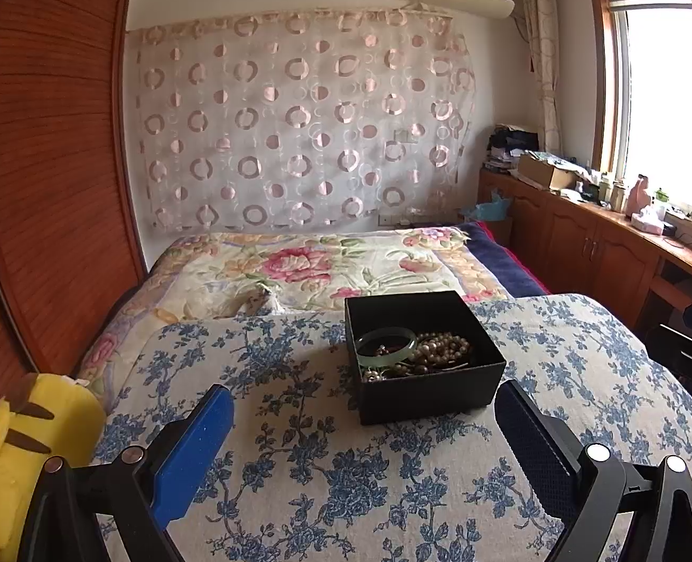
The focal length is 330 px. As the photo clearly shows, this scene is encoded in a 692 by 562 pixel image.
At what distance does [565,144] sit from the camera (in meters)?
1.696

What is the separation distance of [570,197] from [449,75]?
1.152 m

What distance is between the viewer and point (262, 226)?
2.144 meters

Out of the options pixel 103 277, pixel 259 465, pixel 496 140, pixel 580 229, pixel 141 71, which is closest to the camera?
pixel 259 465

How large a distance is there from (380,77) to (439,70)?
0.419 meters

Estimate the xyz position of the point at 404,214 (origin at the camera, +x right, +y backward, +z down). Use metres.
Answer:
(0.406, -2.225, -0.471)

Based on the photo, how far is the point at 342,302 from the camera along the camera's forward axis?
96.0 cm

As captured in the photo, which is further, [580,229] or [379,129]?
[379,129]

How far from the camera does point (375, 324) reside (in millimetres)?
359

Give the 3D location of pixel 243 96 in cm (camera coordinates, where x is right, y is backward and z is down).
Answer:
(-65.7, -173.6, -115.6)

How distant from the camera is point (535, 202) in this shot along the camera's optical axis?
1.621 metres

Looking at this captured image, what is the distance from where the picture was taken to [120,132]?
3.047 feet

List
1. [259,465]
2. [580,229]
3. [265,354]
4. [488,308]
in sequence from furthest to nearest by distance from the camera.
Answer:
[580,229]
[488,308]
[265,354]
[259,465]

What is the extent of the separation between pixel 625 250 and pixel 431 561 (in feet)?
4.878

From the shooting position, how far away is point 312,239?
1.442 meters

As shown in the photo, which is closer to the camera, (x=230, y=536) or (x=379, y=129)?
(x=230, y=536)

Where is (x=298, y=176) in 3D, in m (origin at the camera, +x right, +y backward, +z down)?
(-0.312, -2.033, -0.680)

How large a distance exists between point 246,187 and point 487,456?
2090mm

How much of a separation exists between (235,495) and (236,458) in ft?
0.118

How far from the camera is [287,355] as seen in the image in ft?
1.155

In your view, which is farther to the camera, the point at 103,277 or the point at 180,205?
the point at 180,205

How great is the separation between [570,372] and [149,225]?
95.28 inches

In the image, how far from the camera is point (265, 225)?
2143mm
